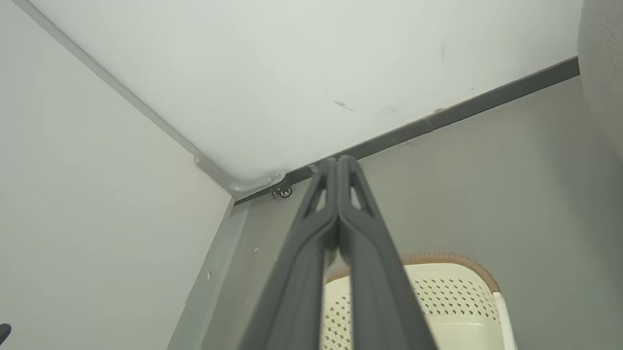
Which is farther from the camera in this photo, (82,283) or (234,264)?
(234,264)

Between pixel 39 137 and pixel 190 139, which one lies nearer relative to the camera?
pixel 39 137

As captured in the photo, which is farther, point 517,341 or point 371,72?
point 371,72

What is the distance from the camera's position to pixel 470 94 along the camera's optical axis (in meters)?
0.810

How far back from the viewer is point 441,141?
2.816ft

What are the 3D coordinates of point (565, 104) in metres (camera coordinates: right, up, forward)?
(0.550, 0.153, 0.705)

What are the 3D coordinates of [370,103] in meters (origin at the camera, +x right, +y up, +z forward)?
(0.156, 0.189, 0.880)

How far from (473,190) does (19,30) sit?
1.125m

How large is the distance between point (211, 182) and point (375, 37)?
2.298 feet

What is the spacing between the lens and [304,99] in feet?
2.987

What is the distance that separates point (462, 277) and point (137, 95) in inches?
39.28

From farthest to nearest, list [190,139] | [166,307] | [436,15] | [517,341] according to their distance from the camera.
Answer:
1. [190,139]
2. [166,307]
3. [436,15]
4. [517,341]

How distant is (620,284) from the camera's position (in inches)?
18.05

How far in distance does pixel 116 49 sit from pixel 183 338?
797 millimetres

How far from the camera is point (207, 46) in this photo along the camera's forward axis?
85.7cm

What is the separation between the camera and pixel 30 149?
751mm

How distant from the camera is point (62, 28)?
2.968 ft

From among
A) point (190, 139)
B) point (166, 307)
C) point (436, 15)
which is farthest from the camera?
point (190, 139)

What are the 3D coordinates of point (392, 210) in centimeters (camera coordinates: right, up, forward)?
(19.6, -8.6, 80.5)

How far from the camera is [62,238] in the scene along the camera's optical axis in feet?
2.429

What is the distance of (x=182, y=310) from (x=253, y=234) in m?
0.304

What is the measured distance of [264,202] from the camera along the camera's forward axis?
1185mm

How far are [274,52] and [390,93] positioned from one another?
304 millimetres
